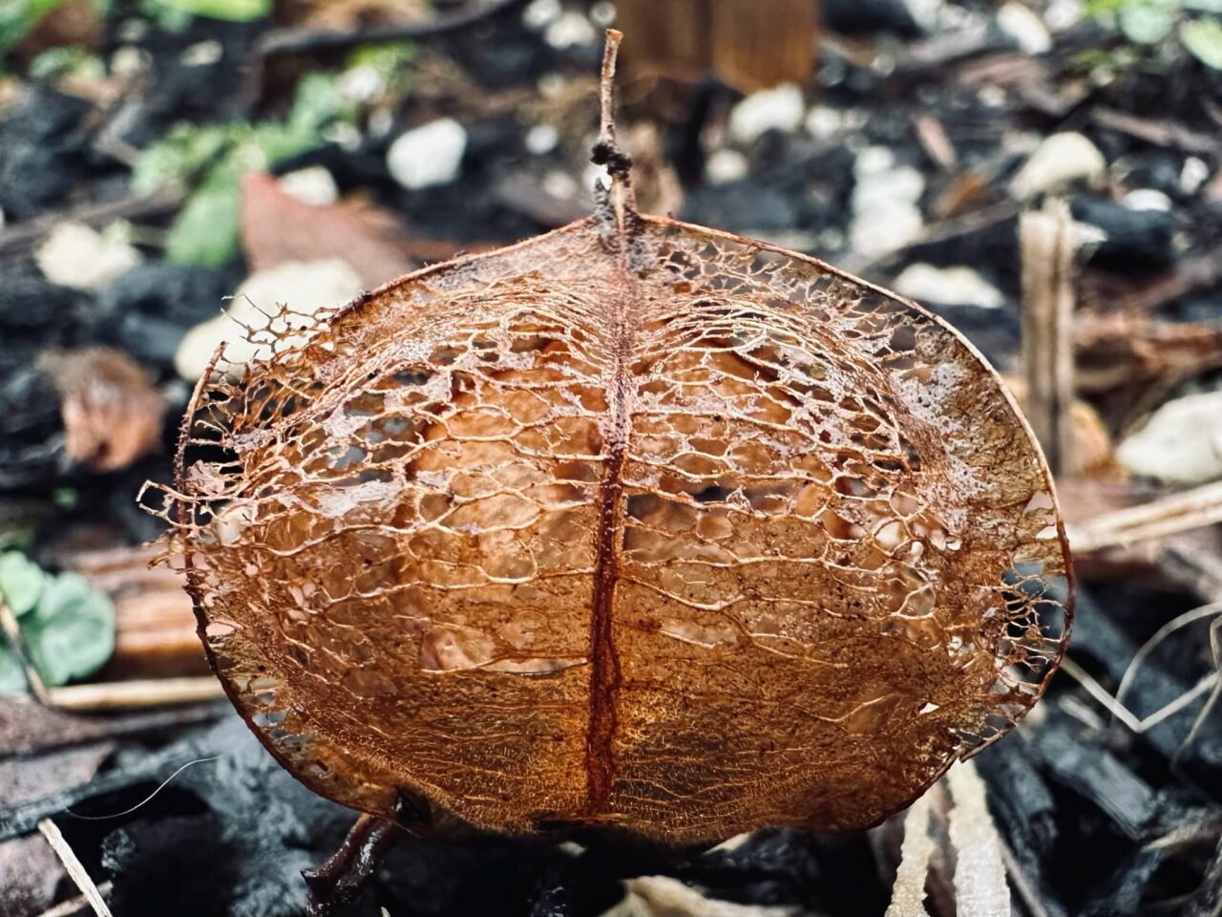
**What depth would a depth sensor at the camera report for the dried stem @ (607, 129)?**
approx. 0.074 m

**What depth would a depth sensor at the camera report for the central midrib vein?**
approx. 0.064 m

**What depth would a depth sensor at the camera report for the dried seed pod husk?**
approx. 0.067 m

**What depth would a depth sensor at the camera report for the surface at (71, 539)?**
approx. 0.108 m

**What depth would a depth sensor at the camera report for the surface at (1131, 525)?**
approx. 0.097 m

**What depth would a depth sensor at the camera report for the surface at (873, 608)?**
approx. 0.065 m

